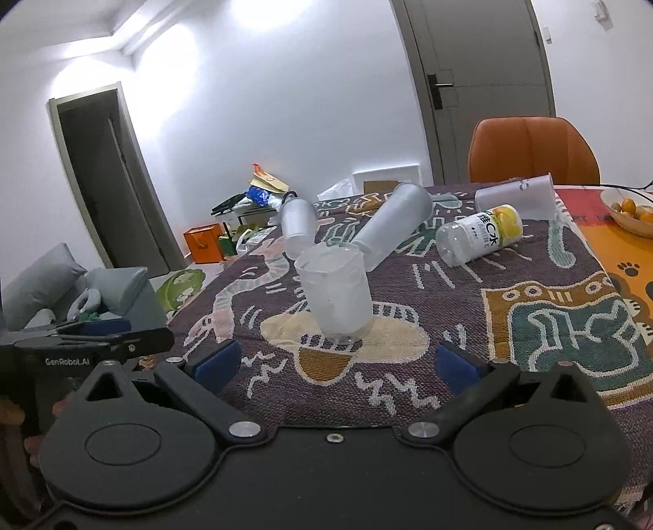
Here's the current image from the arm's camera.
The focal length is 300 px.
What distance is the point at column 388, row 209 from the camera at? Reply in plain English.
Answer:
The image puts the point at column 388, row 209 at a depth of 49.1 cm.
i need the depth for the point at column 563, row 334
Reply in plain English.
Answer:
Seen from the camera, the point at column 563, row 334 lies at a depth of 24.6 cm.
The point at column 318, row 180 is how far from the camera? Reply in plain English.
Answer:
The estimated depth of the point at column 318, row 180 from the camera is 212.7 cm.
How much distance lies between the point at column 168, row 63 and the point at column 318, row 180, point to point? Reply in plain English.
Answer:
Straight-line distance, the point at column 168, row 63 to the point at column 318, row 180: 177.8 cm.
how far between the point at column 246, row 380 and the point at column 563, row 334
Reply in plain English.
Answer:
The distance separating the point at column 246, row 380 and the point at column 563, row 334 is roughly 35.3 cm.
The point at column 559, row 250 and the point at column 128, row 239: which one is nearer to the camera? Reply in plain English.
Answer:
Of the point at column 128, row 239 and the point at column 559, row 250, the one nearer the lens is the point at column 559, row 250.
Can you estimate how far the point at column 388, row 209 is from the point at column 559, row 250? Reply in plain English.
Answer:
The distance from the point at column 559, row 250 to the point at column 388, row 209 is 28.5 cm.
